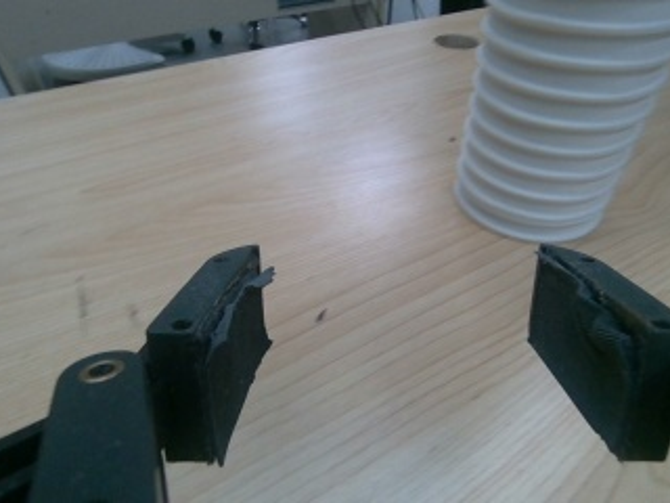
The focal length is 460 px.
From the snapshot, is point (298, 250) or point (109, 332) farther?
point (298, 250)

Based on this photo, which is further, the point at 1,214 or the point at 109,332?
the point at 1,214

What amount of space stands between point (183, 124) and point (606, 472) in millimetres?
342

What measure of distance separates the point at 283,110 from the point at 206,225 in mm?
152

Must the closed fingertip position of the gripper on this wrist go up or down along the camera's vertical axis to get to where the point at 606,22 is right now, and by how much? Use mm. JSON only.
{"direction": "up", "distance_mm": 97}

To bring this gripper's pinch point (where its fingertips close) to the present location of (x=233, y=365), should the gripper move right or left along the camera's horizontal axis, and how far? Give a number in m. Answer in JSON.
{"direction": "left", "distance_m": 0.032}

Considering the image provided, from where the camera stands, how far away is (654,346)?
0.065 m

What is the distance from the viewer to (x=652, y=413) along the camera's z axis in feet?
0.223

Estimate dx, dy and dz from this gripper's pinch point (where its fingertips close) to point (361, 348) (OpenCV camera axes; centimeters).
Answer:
(-0.2, 3.5, 8.5)

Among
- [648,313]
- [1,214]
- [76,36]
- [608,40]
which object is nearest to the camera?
[648,313]

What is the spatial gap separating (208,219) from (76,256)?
0.071 meters

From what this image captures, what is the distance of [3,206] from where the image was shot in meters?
0.280

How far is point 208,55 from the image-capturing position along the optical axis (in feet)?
6.745

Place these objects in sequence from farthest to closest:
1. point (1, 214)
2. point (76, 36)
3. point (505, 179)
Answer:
point (76, 36) > point (1, 214) > point (505, 179)

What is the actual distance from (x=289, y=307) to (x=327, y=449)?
0.231ft

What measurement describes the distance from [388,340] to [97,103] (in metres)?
0.332

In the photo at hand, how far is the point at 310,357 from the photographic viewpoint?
0.195 metres

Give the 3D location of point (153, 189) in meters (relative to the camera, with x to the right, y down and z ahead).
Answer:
(-0.114, -0.039, 0.291)

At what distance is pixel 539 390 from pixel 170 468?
144 mm

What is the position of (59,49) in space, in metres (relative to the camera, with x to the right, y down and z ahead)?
(-0.769, -0.566, 1.293)

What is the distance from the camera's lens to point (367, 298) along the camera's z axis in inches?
8.62

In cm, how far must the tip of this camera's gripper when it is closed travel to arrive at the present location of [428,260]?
13.0

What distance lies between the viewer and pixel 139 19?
53.08 inches

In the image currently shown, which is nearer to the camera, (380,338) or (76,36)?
(380,338)

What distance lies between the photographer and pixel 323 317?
21.1 centimetres

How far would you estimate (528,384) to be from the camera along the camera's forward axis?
18.3 centimetres

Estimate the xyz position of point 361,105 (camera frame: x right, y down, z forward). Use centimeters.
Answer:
(2.2, -12.0, 37.4)
